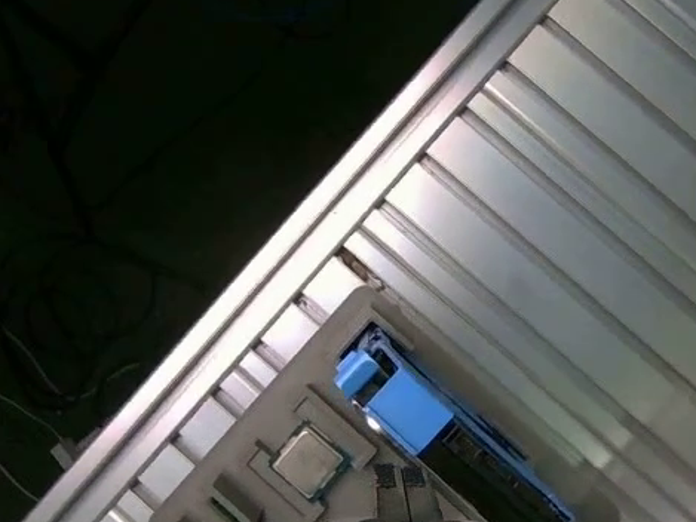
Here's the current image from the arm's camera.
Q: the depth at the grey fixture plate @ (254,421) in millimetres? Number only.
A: 365
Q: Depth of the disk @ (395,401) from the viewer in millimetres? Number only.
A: 212
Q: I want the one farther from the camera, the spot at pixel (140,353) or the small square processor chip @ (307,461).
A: spot at pixel (140,353)
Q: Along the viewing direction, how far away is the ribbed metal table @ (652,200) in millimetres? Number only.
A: 370
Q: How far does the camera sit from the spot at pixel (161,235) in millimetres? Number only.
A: 1219
